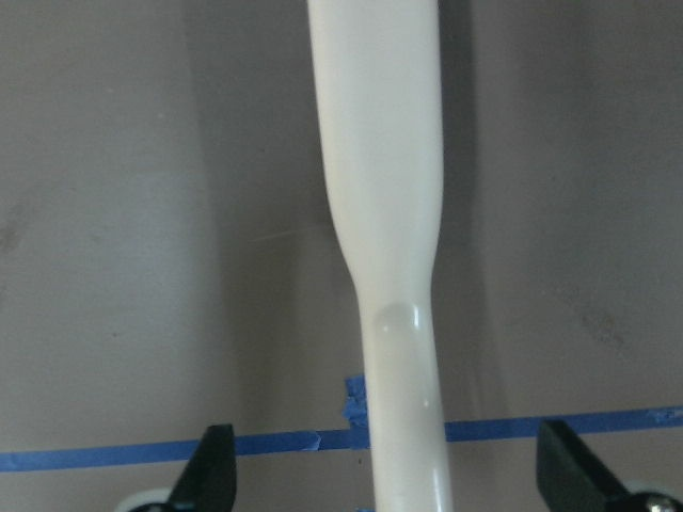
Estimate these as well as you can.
Input: The gripper tips — how far from the brush handle? Report lengths in centimeters.
Output: 12.1 centimetres
